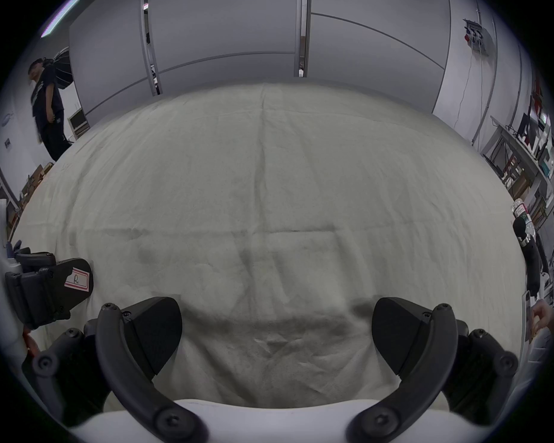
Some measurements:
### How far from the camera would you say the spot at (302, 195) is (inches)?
4.7 in.

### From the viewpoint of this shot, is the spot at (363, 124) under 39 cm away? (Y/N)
Y.

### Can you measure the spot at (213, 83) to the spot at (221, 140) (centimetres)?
55.1 cm.

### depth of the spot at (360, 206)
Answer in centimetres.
11.6 cm.

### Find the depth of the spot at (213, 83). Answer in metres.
0.469 m.

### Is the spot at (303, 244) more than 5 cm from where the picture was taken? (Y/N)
Y.

